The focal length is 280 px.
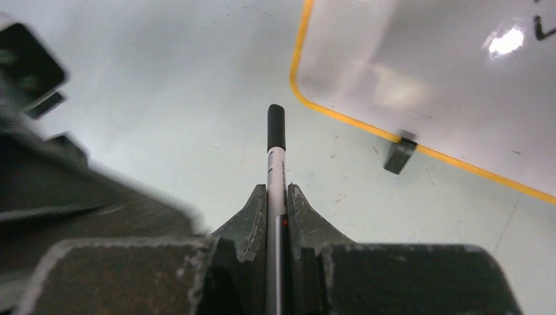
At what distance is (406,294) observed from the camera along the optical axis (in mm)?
31

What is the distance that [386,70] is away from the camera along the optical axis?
19.8 cm

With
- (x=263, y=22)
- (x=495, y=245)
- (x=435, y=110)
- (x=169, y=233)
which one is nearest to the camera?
(x=169, y=233)

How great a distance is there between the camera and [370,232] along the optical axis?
241 millimetres

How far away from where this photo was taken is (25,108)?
166 mm

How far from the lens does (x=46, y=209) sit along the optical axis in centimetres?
8.5

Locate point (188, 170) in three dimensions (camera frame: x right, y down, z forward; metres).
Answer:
(-0.088, 0.012, 0.270)

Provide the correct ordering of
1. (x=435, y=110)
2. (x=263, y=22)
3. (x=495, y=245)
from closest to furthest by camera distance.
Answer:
(x=435, y=110)
(x=495, y=245)
(x=263, y=22)

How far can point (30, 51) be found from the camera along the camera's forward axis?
0.523ft

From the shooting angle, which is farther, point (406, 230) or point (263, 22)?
point (263, 22)

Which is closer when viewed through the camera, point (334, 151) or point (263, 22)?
point (334, 151)

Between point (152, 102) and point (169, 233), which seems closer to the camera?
point (169, 233)

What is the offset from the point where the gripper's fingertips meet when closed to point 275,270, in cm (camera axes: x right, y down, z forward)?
(-0.1, 2.1, -5.3)

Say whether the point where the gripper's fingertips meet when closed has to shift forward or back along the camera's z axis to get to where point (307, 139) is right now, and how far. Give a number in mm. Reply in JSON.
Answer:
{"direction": "forward", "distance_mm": 110}

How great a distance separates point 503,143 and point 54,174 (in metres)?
0.254

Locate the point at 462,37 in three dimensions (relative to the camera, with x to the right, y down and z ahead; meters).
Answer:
(0.111, -0.074, 0.170)

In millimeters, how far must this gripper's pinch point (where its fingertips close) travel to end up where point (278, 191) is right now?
19

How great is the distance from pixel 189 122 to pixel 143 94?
0.198ft

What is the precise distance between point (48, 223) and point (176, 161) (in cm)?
19.2

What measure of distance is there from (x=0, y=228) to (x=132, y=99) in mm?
233

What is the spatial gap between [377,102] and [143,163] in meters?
0.224

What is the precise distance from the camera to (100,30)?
305 millimetres

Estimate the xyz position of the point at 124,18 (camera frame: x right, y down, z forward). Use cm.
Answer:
(-16.9, -15.3, 30.3)

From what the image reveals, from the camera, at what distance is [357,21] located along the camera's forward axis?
187 mm

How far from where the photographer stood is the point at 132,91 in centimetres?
29.0

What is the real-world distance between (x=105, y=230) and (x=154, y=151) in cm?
20.9

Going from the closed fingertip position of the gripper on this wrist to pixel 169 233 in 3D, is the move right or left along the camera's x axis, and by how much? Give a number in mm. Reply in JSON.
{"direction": "left", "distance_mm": 33}
